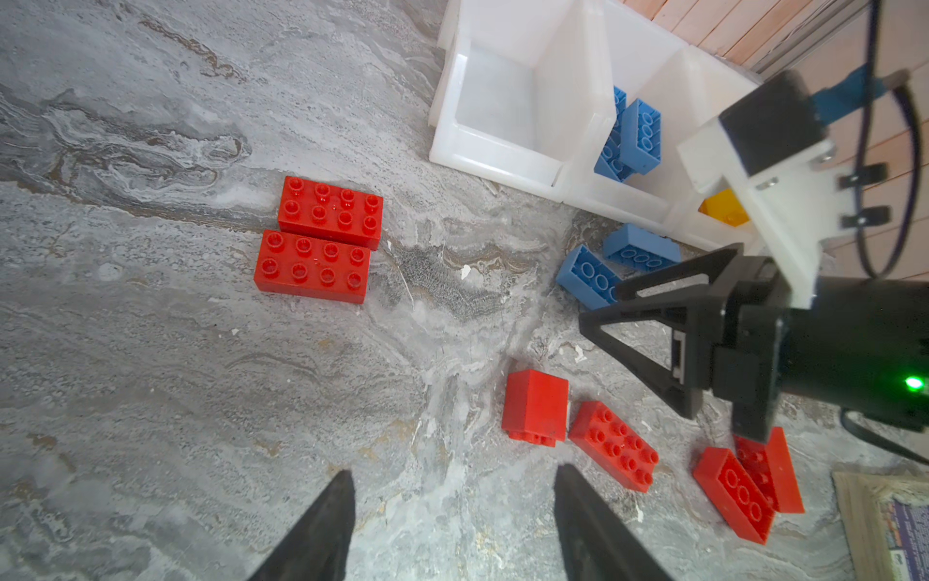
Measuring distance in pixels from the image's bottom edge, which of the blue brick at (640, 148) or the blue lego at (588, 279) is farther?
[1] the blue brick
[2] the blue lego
1
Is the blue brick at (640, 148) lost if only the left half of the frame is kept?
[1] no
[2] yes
2
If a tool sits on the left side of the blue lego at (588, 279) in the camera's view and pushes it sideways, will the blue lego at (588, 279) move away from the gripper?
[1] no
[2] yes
2
